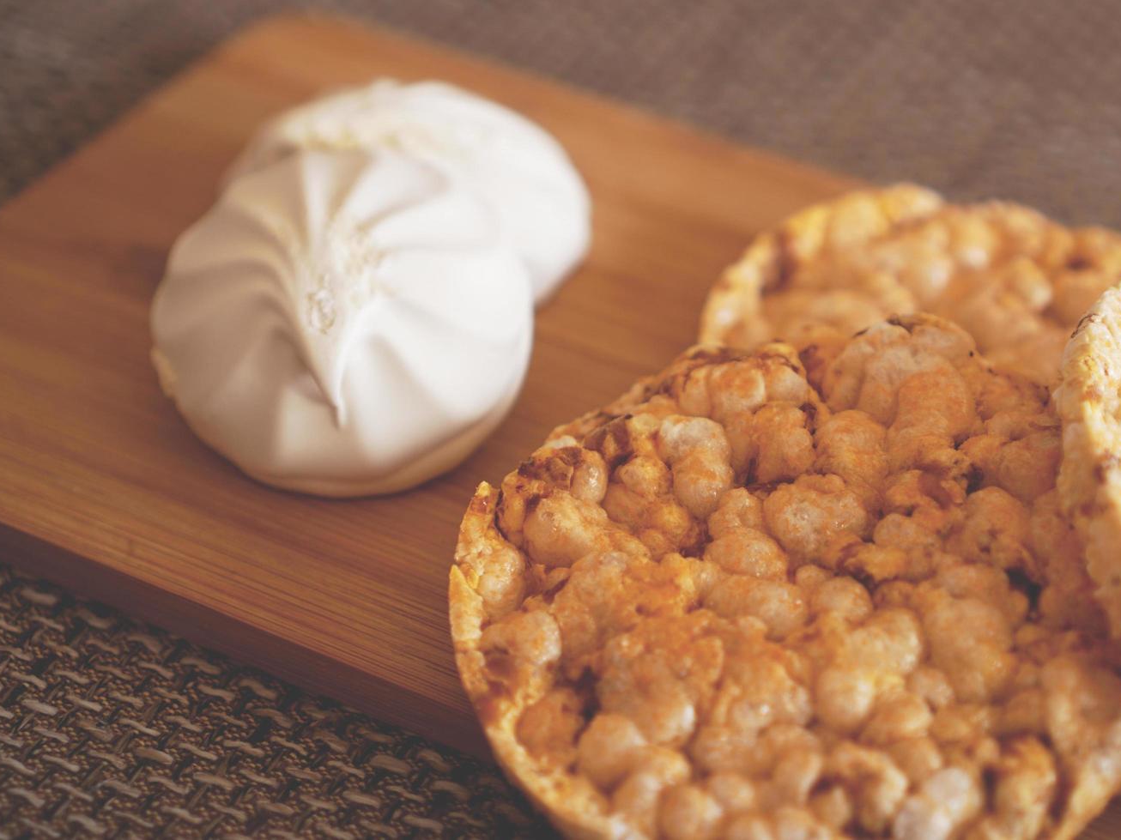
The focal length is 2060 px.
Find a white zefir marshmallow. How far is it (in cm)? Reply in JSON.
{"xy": [344, 323], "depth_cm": 29.0}
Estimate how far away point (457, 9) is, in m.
0.431
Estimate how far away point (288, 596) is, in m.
0.287
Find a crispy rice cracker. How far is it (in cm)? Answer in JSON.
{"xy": [918, 274], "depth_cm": 32.3}
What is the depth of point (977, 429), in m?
0.274
